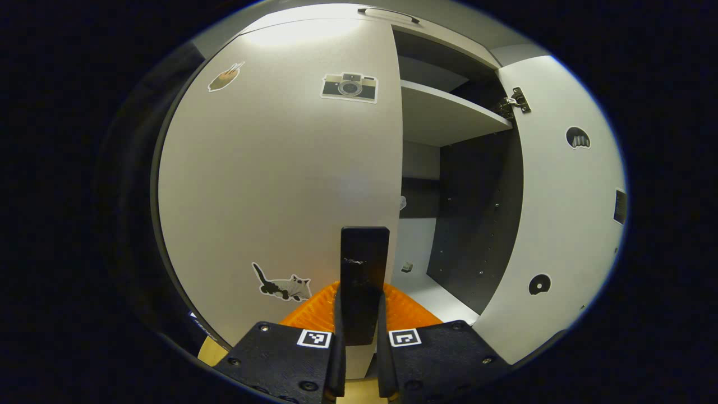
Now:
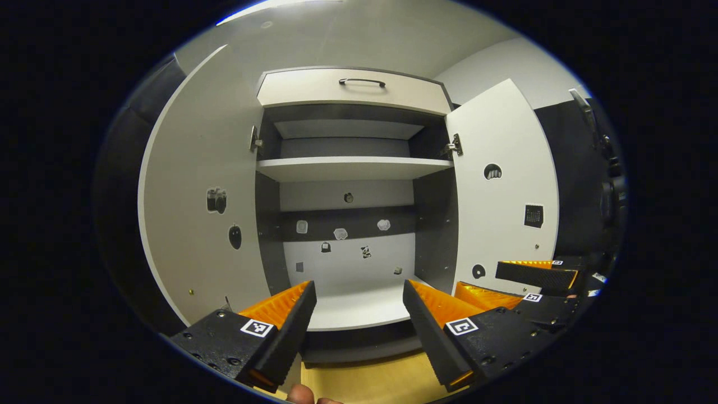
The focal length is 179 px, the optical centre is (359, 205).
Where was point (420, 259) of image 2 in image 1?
[439, 255]
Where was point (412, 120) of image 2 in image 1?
[455, 68]
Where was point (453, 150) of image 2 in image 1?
[514, 106]
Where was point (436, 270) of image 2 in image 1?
[464, 274]
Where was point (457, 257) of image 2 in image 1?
[509, 259]
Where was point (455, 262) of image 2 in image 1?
[504, 266]
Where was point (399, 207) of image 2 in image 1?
[420, 181]
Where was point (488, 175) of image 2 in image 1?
[572, 141]
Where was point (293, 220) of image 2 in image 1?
hidden
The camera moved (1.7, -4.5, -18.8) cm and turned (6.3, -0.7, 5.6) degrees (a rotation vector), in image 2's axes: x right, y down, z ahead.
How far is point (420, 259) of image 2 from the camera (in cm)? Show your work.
Same point in image 1: (439, 255)
Lens distortion: too large to triangulate
Depth by eye ≈ 59.5 cm
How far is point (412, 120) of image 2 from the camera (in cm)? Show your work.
Same point in image 1: (455, 68)
Lens distortion: too large to triangulate
Depth by eye ≈ 42.8 cm
